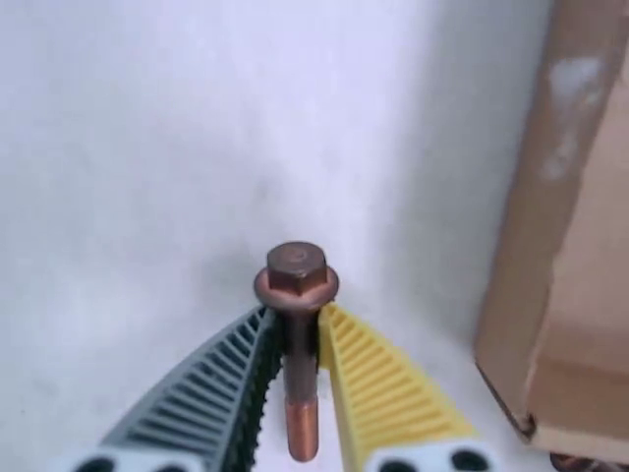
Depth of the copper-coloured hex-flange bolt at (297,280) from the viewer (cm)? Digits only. 10.9
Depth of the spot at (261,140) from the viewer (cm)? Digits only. 13.8
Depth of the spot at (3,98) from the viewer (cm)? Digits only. 13.4
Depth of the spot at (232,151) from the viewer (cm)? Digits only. 13.8
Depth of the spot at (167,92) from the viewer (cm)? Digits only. 13.5
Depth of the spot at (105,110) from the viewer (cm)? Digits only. 13.6
